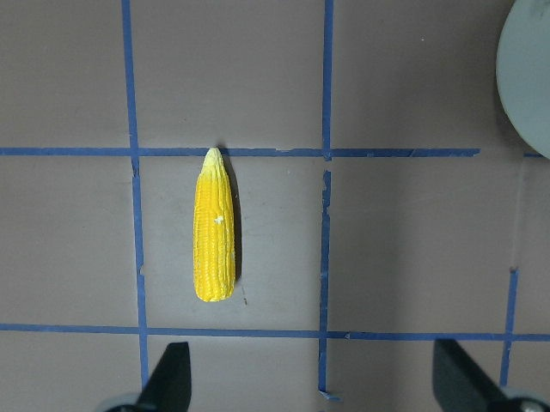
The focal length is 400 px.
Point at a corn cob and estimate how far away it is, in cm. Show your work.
Position in the image: (212, 219)
Edge pixels: (214, 148), (214, 300)
Size in the image = 300 - 148 = 152 px
Real size: about 18.6 cm
Distance = focal length * real size / size in the image = 400 * 18.6 / 152 = 48.9 cm
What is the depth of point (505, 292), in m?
0.507
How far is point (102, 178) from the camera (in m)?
0.502
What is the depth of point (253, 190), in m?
0.498
